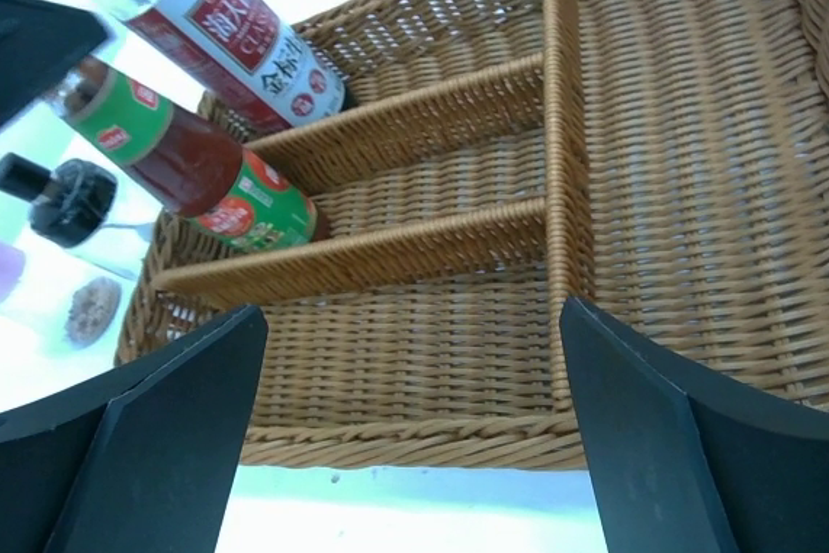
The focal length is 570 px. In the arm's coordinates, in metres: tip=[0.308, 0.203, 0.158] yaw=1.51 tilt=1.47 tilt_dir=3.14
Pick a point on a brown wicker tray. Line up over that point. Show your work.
Brown wicker tray: pixel (729, 28)
Going straight down, the gripper lands at: (570, 427)
Offset right in the picture ≈ 0.114 m
Offset up in the picture ≈ 0.183 m
Picture right, in the arm's axes = (cos(yaw), sin(yaw)) = (cos(1.51), sin(1.51)) = (0.061, 0.998)
Picture up, in the arm's axes = (-sin(yaw), cos(yaw)) = (-0.998, 0.061)
Move = offset right × picture right + offset up × picture up = 0.114 × (0.061, 0.998) + 0.183 × (-0.998, 0.061) = (-0.176, 0.125) m
Goal = tip + move = (0.308, 0.203) + (-0.176, 0.125) = (0.132, 0.328) m
Distance to move = √((-0.176)² + 0.125²) = 0.216 m
Lined up to begin with (within 0.02 m)? 0.216 ≥ 0.02, so no
